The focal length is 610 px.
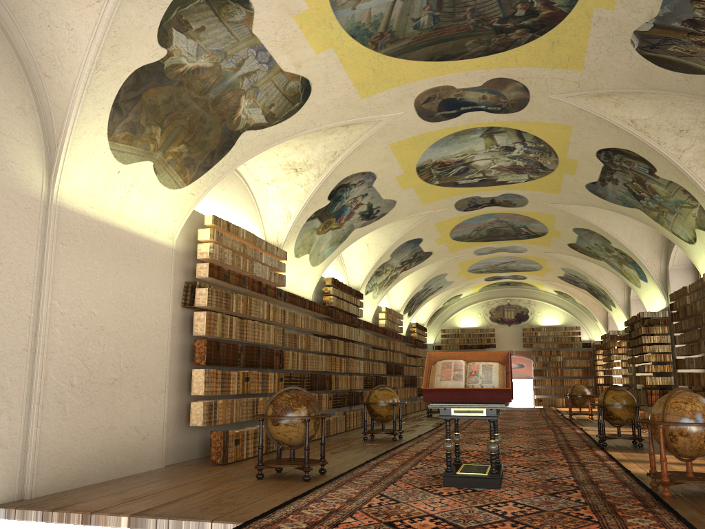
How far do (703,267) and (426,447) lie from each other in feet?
28.6

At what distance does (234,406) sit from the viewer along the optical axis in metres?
12.6

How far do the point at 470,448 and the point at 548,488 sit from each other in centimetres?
514

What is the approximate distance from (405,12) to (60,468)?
8702mm

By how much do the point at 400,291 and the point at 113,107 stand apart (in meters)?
22.6

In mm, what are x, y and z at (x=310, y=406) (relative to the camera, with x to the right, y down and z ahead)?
(-671, 2083, 9837)

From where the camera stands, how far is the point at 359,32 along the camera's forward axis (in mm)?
10283

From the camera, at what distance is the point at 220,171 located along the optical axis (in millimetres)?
11982

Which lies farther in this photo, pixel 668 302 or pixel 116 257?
pixel 668 302

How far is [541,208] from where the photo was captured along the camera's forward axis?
68.0 feet

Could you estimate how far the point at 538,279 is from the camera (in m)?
34.8

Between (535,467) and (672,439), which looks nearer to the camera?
(672,439)

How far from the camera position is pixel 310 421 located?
974 cm

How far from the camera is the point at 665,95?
11.6 meters

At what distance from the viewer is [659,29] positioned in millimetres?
9354

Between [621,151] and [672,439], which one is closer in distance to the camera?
[672,439]

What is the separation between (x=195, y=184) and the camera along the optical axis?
11.6m

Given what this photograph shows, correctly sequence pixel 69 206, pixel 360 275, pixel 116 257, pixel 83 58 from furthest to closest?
1. pixel 360 275
2. pixel 116 257
3. pixel 69 206
4. pixel 83 58

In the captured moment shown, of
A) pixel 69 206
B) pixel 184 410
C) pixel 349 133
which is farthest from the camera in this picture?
pixel 349 133

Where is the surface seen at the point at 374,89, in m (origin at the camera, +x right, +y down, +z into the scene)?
(0.43, -3.73, 12.21)

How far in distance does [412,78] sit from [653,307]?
50.6 feet

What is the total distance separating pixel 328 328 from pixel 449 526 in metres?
12.6

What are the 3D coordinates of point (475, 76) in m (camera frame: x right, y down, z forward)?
(2.44, -3.97, 12.13)
